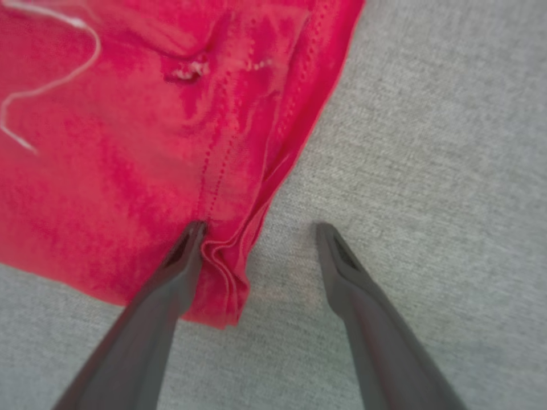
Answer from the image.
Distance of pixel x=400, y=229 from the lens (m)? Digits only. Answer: 0.095
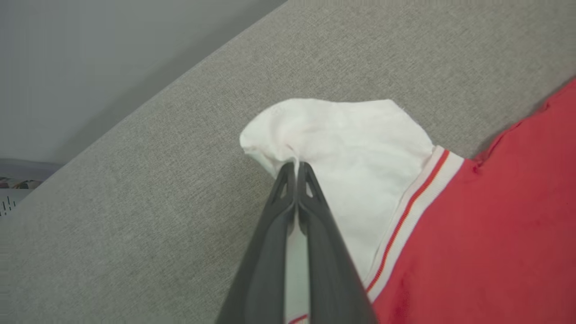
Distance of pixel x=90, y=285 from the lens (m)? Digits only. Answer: 0.153
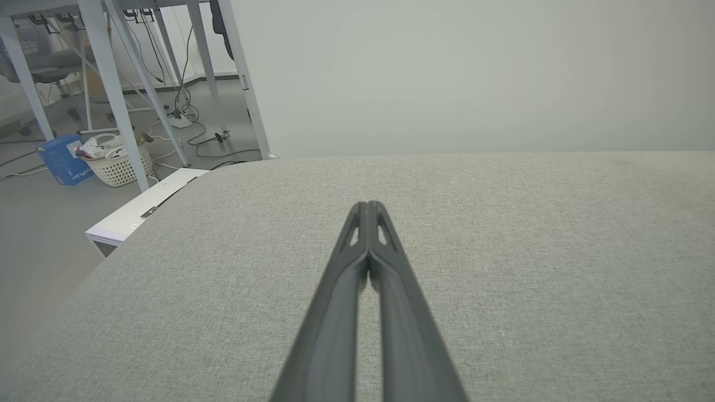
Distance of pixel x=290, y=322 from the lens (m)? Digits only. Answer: 0.226
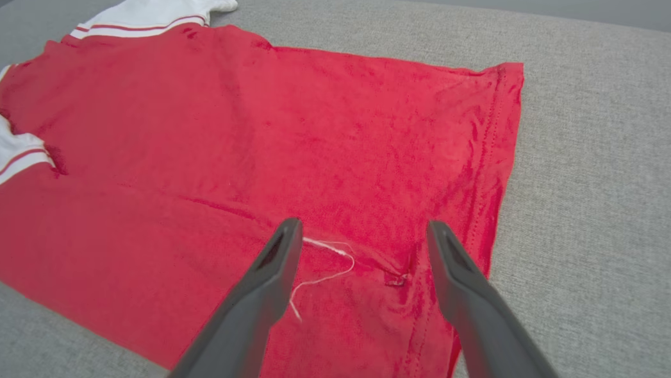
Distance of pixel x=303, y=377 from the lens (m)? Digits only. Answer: 0.147
